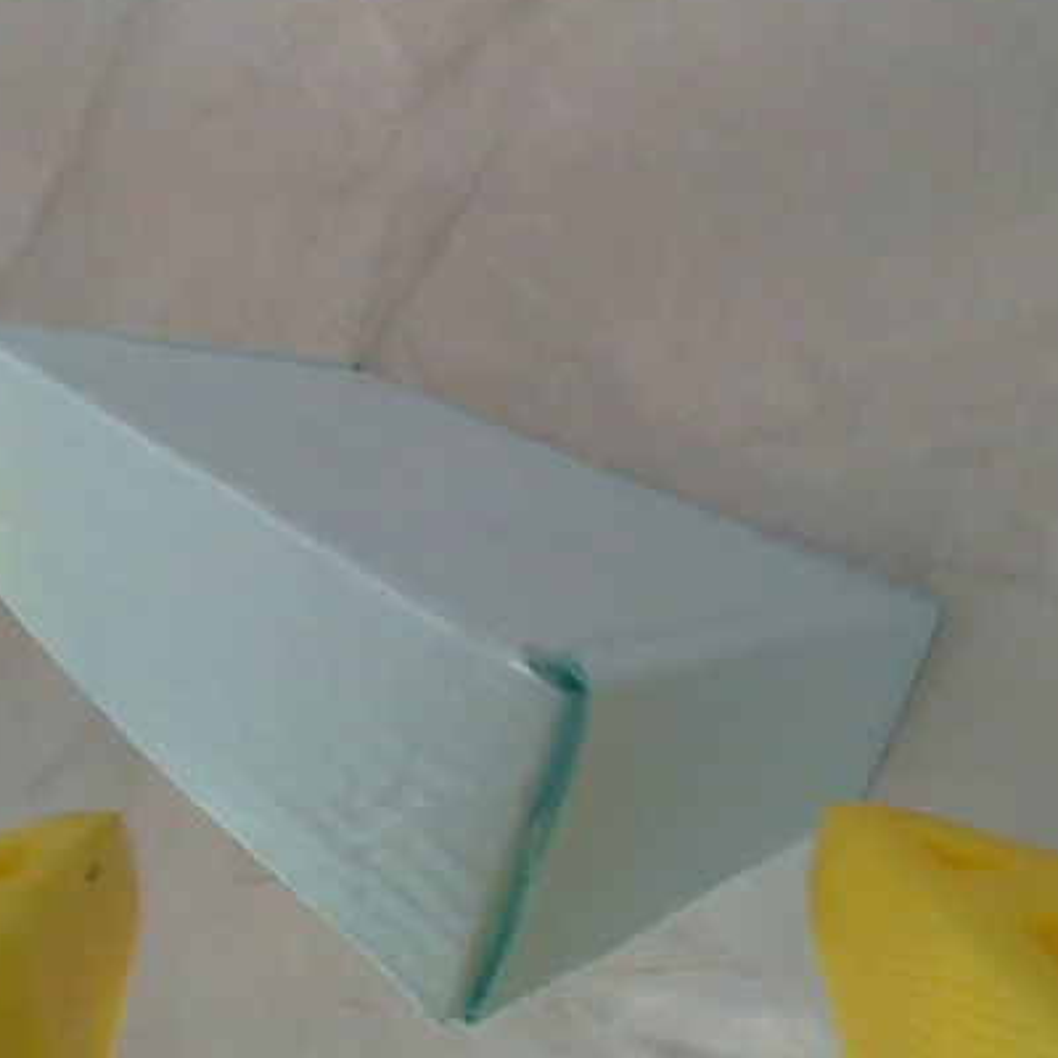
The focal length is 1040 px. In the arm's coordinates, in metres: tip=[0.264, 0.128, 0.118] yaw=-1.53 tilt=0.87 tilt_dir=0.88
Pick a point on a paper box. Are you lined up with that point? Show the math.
Paper box: pixel (503, 694)
Where the gripper would land if lowered vertically: (557, 833)
Error right in the image ≈ -0.001 m
Error up in the image ≈ 0.014 m
Image right, in the arm's axes = (cos(yaw), sin(yaw)) = (cos(-1.53), sin(-1.53)) = (0.041, -0.999)
Image up, in the arm's axes = (-sin(yaw), cos(yaw)) = (0.999, 0.041)
Move = error right × image right + error up × image up = -0.001 × (0.041, -0.999) + 0.014 × (0.999, 0.041) = (0.014, 0.002) m
New position = tip + move = (0.264, 0.128) + (0.014, 0.002) = (0.278, 0.130) m
Length of the move = √(0.014² + 0.002²) = 0.014 m
Lined up (within 0.02 m)? 0.014 < 0.02, so yes
